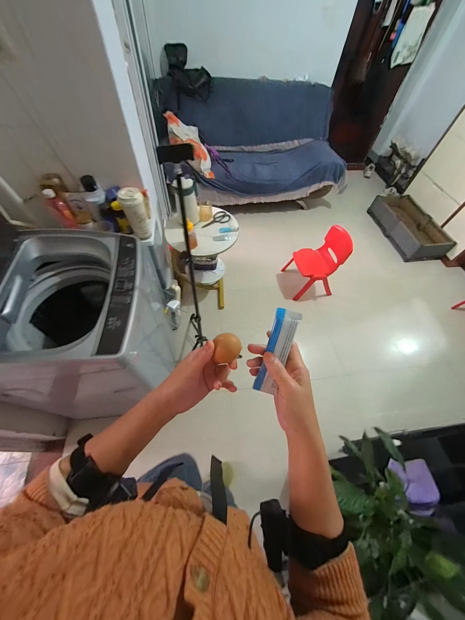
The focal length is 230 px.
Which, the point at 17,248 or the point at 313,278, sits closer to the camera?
the point at 17,248

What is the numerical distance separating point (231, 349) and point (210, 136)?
2571 mm

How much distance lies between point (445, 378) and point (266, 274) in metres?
1.447

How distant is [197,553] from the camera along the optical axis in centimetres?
23.6

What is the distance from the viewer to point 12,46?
604mm

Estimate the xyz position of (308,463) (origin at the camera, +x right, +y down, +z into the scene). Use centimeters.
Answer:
(10.1, 20.5, 30.3)

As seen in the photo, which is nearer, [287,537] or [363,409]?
[287,537]

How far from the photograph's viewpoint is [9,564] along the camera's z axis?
16.1 cm

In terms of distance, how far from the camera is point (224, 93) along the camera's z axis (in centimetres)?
201.7

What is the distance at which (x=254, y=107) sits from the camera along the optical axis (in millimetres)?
2153

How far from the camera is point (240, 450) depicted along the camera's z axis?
125.7cm

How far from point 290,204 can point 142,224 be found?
1.968m

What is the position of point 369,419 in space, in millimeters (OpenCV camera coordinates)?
(872, 697, 1453)

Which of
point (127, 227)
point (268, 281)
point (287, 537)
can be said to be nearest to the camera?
point (287, 537)

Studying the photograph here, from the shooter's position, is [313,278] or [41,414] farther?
[313,278]

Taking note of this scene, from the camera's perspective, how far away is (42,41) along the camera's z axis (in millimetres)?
628

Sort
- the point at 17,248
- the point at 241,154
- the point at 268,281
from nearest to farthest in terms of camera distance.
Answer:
the point at 17,248, the point at 268,281, the point at 241,154

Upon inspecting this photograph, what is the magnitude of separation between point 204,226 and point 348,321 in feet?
4.319

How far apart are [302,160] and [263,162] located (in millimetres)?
366

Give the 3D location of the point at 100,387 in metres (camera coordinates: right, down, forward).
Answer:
(-0.981, 0.575, 1.686)

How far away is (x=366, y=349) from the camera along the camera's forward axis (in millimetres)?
1753

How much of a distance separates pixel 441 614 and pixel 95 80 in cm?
166.1

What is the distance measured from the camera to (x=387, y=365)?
173.7 cm
